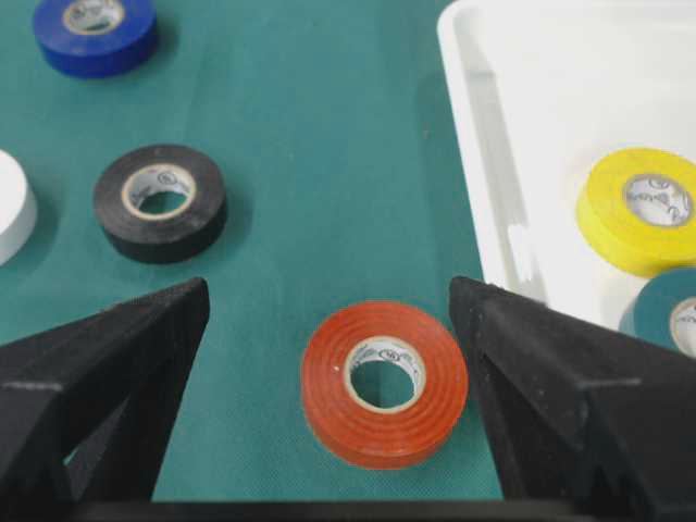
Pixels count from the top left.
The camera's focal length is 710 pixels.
The spot at pixel (235, 235) lies at roughly 14.5 in from the camera.
The distance from the camera to the spot at pixel (608, 342) comes out to 4.1 in.
The spot at pixel (108, 336) is at a depth of 4.3 in.
Seen from the camera, of the spot at pixel (694, 353) and the spot at pixel (161, 19) the further one is the spot at pixel (161, 19).
In the comparison between the spot at pixel (85, 429) and the spot at pixel (260, 146), the closer to the camera is the spot at pixel (85, 429).
The Euclidean distance from the spot at pixel (608, 342) to the spot at pixel (260, 146) measures 12.6 in.
The 3D distance between the spot at pixel (108, 336) and the spot at pixel (235, 235) comes to 10.2 in.
